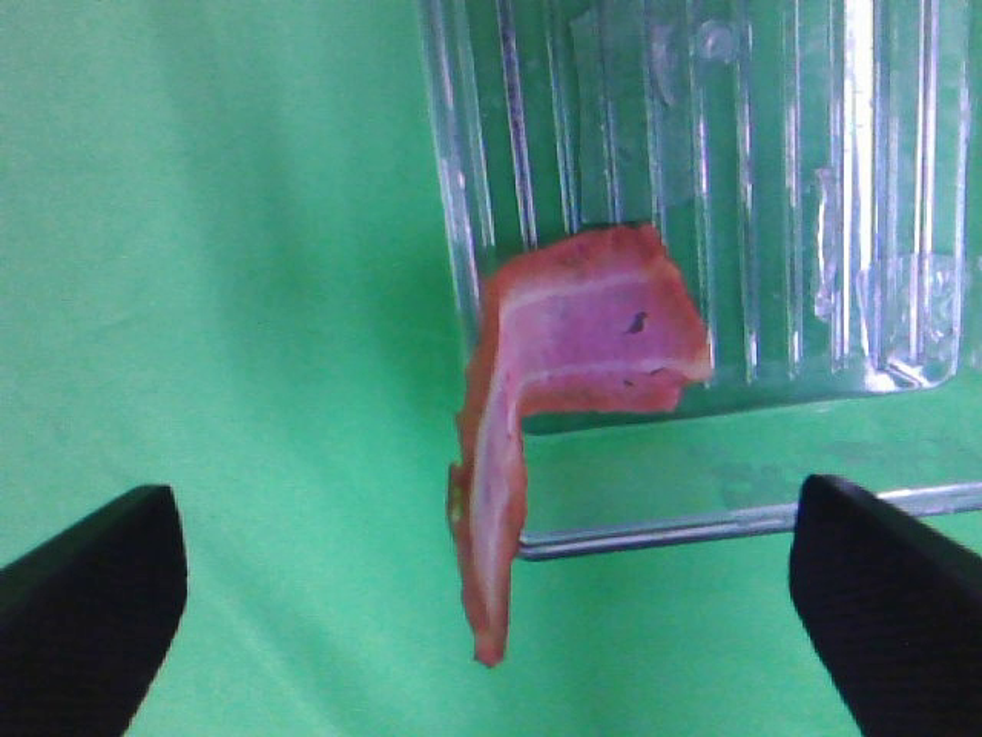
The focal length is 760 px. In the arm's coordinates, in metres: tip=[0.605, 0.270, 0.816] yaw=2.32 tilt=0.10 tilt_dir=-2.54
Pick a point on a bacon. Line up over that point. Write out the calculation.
Bacon: pixel (568, 386)
Where the gripper would land: (487, 534)
Gap right in the image ≈ 0.023 m
Gap up in the image ≈ -0.003 m
Image right, in the arm's axes = (cos(yaw), sin(yaw)) = (cos(2.32), sin(2.32)) = (-0.681, 0.732)
Image up, in the arm's axes = (-sin(yaw), cos(yaw)) = (-0.732, -0.681)
Move = gap right · image right + gap up · image up = 0.023 · (-0.681, 0.732) + (-0.003) · (-0.732, -0.681) = (-0.013, 0.019) m
New position = tip + move = (0.605, 0.270) + (-0.013, 0.019) = (0.592, 0.289) m
Length of the move = √((-0.013)² + 0.019²) = 0.023 m
Already lined up (within 0.02 m)? 0.023 ≥ 0.02, so no
